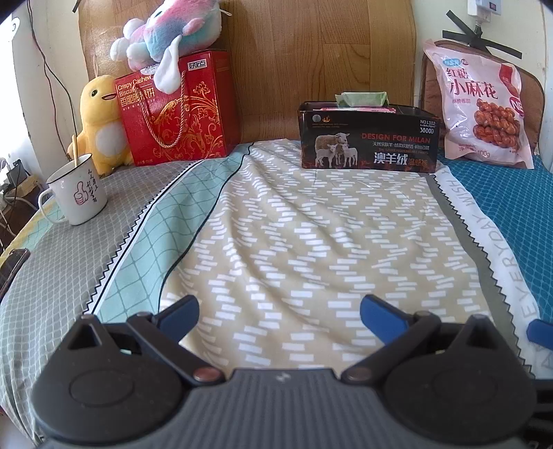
Q: What's the additional depth of the surface at 375,50 compared with the surface at 467,235? Answer in a sentence.
A: It's 14.4 cm deeper.
Q: I'd like the distance from the camera to the surface at 443,331. Answer in a sentence.
A: It's roughly 7.8 cm from the lens.
Q: Which is farther away in this picture, the surface at 320,197 or the surface at 339,99? Answer in a sentence.
A: The surface at 339,99 sits farther back.
Q: What distance is the surface at 339,24 from the camera at? Tell me briefly.
A: Around 33.4 cm.
Q: camera to the surface at 148,77 distance pls
Tell me briefly.
A: Close to 34.0 cm.
